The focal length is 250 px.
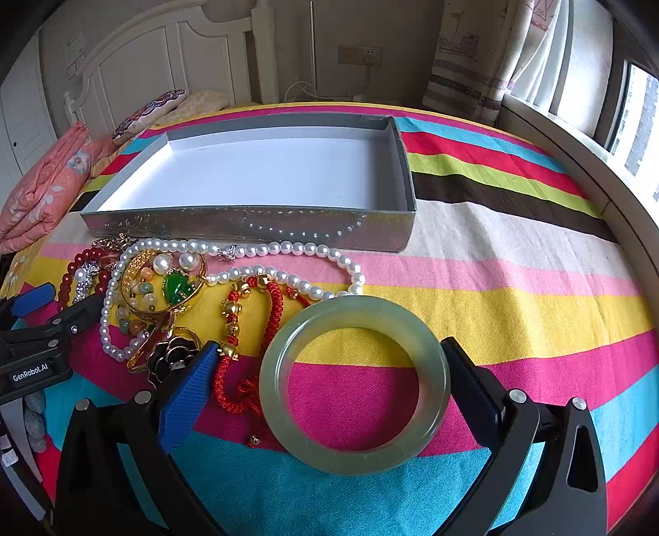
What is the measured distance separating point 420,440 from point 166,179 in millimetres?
304

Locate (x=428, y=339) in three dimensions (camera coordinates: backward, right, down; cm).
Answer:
(-10.1, 4.2, 2.9)

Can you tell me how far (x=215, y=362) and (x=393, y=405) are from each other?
0.082 metres

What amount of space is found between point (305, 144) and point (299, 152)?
0.020 metres

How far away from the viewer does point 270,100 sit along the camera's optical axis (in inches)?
35.36

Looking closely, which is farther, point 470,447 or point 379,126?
point 379,126

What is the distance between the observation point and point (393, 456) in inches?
2.91

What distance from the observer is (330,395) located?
103 millimetres

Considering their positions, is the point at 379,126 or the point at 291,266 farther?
the point at 379,126

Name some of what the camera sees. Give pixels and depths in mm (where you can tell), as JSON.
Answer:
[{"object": "pearl necklace", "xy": [288, 249]}, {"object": "empty silver tray", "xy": [246, 230], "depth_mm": 149}, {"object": "window ledge", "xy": [577, 164]}, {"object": "green stone", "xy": [177, 286], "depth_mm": 133}, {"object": "red cord bracelet", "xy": [273, 305]}, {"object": "pale green jade bangle", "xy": [354, 458]}]

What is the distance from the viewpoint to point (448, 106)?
0.611 metres

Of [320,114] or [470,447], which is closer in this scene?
[470,447]

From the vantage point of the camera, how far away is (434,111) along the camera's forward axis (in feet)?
2.132

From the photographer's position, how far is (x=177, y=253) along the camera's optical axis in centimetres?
14.9

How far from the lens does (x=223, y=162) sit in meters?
0.230

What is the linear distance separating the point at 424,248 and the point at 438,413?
103 millimetres

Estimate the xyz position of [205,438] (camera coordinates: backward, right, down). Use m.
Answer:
(-0.087, -0.057, 0.075)

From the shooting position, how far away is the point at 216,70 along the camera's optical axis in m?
0.767
